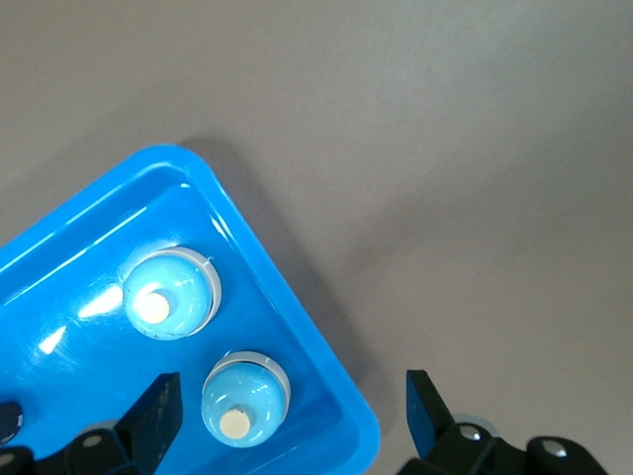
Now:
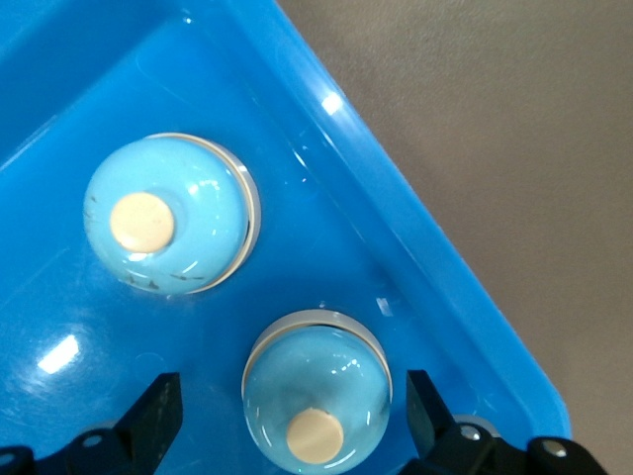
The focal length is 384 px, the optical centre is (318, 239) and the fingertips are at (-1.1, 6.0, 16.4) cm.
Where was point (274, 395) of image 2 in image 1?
[217, 400]
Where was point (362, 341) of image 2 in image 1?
[272, 374]
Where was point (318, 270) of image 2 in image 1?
[252, 329]
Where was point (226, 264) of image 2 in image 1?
[197, 326]
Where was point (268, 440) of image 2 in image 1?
[212, 425]
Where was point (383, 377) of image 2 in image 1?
[281, 395]
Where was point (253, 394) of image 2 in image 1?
[206, 398]
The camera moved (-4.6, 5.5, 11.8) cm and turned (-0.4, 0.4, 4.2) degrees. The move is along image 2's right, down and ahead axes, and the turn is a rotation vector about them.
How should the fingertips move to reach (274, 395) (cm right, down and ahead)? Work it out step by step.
Match in image 1: (217, 400)
Lens distortion: small
Corrected for the turn = (217, 400) rotated by (0.4, -0.4, -4.2) degrees = (226, 404)
Shift in x = 226 − 274 = -48 px
Pixels from centre = 226 − 318 = -92 px
Depth = (focal length × move right − pixels from centre × move ahead) ÷ shift = (384 × (-4.6) − (-92) × 11.8) ÷ (-48) = (-1766.4 − (-1085.6)) ÷ (-48) = -680.8 ÷ (-48) = 14.2 cm
Right of the camera = (x − centre x) × depth ÷ focal length = (274 − 318) × 14.2 ÷ 384 = -1.6 cm
Down from the camera = (y − centre y) × depth ÷ focal length = (395 − 239) × 14.2 ÷ 384 = 5.8 cm
Offset = (right, down, depth) − fingertips = (-1.6, 5.8, 14.2) − (-1.1, 6.0, 16.4) = (-0.5, -0.2, -2.2) cm
Would closing now pinch that exact spot? yes
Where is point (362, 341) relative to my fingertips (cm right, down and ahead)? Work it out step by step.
Match in image 1: (272, 374)
Lens distortion: small
Corrected for the turn = (272, 374) rotated by (0.4, -0.4, -4.2) degrees = (279, 374)
Shift in x = 279 − 362 = -83 px
Pixels from centre = 279 − 318 = -39 px
Depth = (focal length × move right − pixels from centre × move ahead) ÷ shift = (384 × (-4.6) − (-39) × 11.8) ÷ (-83) = (-1766.4 − (-460.2)) ÷ (-83) = -1306.2 ÷ (-83) = 15.7 cm
Right of the camera = (x − centre x) × depth ÷ focal length = (362 − 318) × 15.7 ÷ 384 = 1.8 cm
Down from the camera = (y − centre y) × depth ÷ focal length = (341 − 239) × 15.7 ÷ 384 = 4.2 cm
Offset = (right, down, depth) − fingertips = (1.8, 4.2, 15.7) − (-1.1, 6.0, 16.4) = (2.9, -1.8, -0.7) cm
Would closing now pinch that exact spot? maybe
